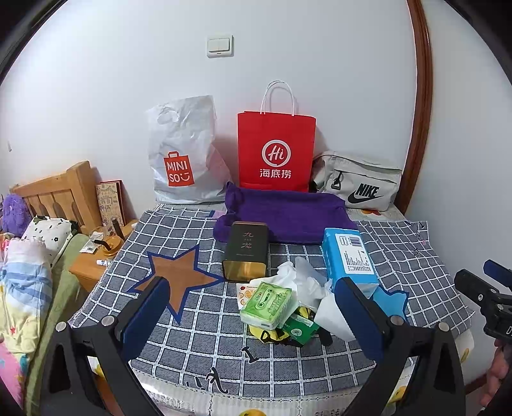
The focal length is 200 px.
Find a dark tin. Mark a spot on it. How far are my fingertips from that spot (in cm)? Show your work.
Where the fingertips would meet: at (252, 273), depth ≈ 13.1 cm
Dark tin: at (245, 251), depth ≈ 35.1 cm
Forward = object depth - fingertip depth = 35.1 - 13.1 = 22.0 cm
Right of the fingertips ≈ -1.2 cm
Down from the fingertips ≈ 1.8 cm
Straight-line distance = sqrt(forward^2 + right^2 + down^2) = sqrt(22.0^2 + (-1.2)^2 + 1.8^2) = 22.1 cm
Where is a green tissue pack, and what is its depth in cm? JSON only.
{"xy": [267, 304], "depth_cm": 25.7}
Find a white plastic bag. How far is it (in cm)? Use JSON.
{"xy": [186, 154], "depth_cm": 47.6}
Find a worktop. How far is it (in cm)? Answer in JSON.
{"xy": [224, 362], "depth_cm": 23.8}
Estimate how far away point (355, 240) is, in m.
0.386
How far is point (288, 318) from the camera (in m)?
0.284
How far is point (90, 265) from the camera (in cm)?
55.9
